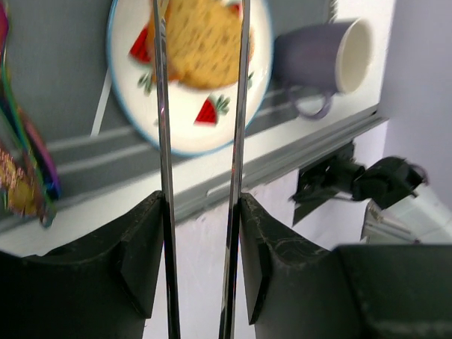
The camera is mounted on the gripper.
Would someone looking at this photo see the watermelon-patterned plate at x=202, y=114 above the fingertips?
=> Yes
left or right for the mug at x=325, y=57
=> Right
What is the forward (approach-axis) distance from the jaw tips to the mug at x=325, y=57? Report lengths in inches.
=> 8.5 inches
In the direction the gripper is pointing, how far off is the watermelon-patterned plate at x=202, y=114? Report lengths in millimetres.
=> 171 millimetres
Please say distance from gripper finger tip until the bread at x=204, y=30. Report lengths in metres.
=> 0.188 metres
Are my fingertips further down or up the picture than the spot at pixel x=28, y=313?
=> Up
